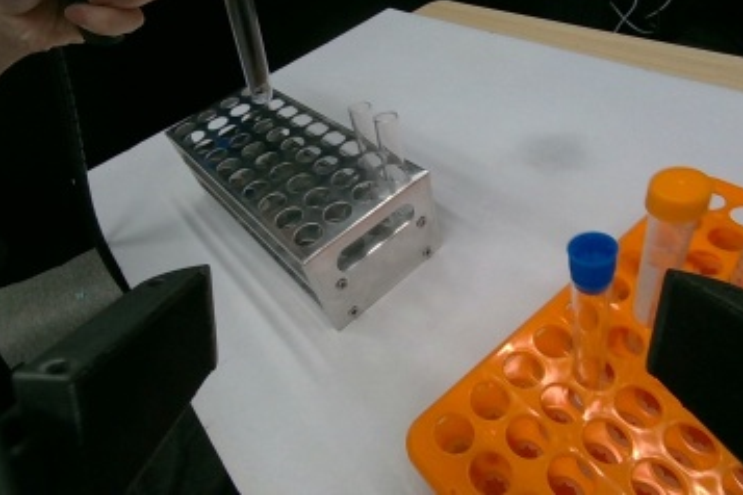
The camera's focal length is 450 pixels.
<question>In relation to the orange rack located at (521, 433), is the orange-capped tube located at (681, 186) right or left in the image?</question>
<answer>right</answer>
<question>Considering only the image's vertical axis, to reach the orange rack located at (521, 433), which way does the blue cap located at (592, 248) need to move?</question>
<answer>down</answer>
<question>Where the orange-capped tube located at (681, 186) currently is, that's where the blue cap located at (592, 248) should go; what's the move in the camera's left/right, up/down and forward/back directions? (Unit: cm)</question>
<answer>right by 3.5 cm, then up by 2.3 cm, then forward by 0.5 cm</answer>
